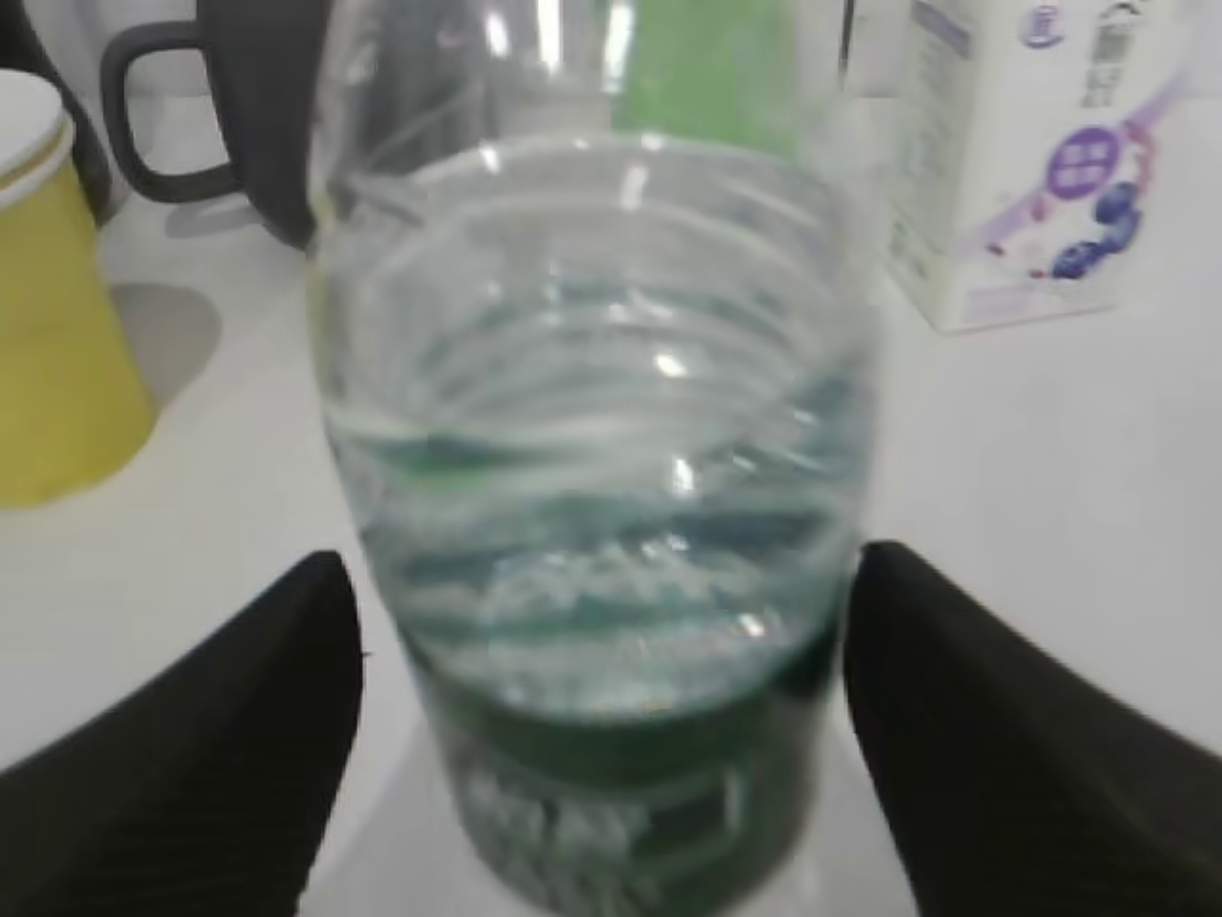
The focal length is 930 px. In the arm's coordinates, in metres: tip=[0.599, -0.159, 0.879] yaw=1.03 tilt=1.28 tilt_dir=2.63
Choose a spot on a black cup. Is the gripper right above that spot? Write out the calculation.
Black cup: pixel (260, 46)
Where the gripper would land: (633, 845)
Offset right in the picture ≈ -0.093 m
Offset up in the picture ≈ 0.197 m
Picture right, in the arm's axes = (cos(yaw), sin(yaw)) = (cos(1.03), sin(1.03)) = (0.515, 0.857)
Picture up, in the arm's axes = (-sin(yaw), cos(yaw)) = (-0.857, 0.515)
Move = offset right × picture right + offset up × picture up = -0.093 × (0.515, 0.857) + 0.197 × (-0.857, 0.515) = (-0.217, 0.022) m
New position = tip + move = (0.599, -0.159) + (-0.217, 0.022) = (0.382, -0.137) m
Distance to move = √((-0.217)² + 0.022²) = 0.218 m
Lined up (within 0.02 m)? 0.218 ≥ 0.02, so no
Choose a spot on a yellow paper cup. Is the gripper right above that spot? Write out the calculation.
Yellow paper cup: pixel (73, 400)
Where the gripper would land: (633, 845)
Offset right in the picture ≈ -0.126 m
Offset up in the picture ≈ 0.099 m
Picture right, in the arm's axes = (cos(yaw), sin(yaw)) = (cos(1.03), sin(1.03)) = (0.515, 0.857)
Picture up, in the arm's axes = (-sin(yaw), cos(yaw)) = (-0.857, 0.515)
Move = offset right × picture right + offset up × picture up = -0.126 × (0.515, 0.857) + 0.099 × (-0.857, 0.515) = (-0.150, -0.057) m
New position = tip + move = (0.599, -0.159) + (-0.150, -0.057) = (0.449, -0.216) m
Distance to move = √((-0.150)² + (-0.057)²) = 0.160 m
Lined up (within 0.02 m)? 0.160 ≥ 0.02, so no
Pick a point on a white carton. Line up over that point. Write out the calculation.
White carton: pixel (1033, 104)
Where the gripper would land: (633, 845)
Offset right in the picture ≈ 0.102 m
Offset up in the picture ≈ 0.136 m
Picture right, in the arm's axes = (cos(yaw), sin(yaw)) = (cos(1.03), sin(1.03)) = (0.515, 0.857)
Picture up, in the arm's axes = (-sin(yaw), cos(yaw)) = (-0.857, 0.515)
Move = offset right × picture right + offset up × picture up = 0.102 × (0.515, 0.857) + 0.136 × (-0.857, 0.515) = (-0.064, 0.157) m
New position = tip + move = (0.599, -0.159) + (-0.064, 0.157) = (0.535, -0.002) m
Distance to move = √((-0.064)² + 0.157²) = 0.170 m
Lined up already (within 0.02 m)? 0.170 ≥ 0.02, so no
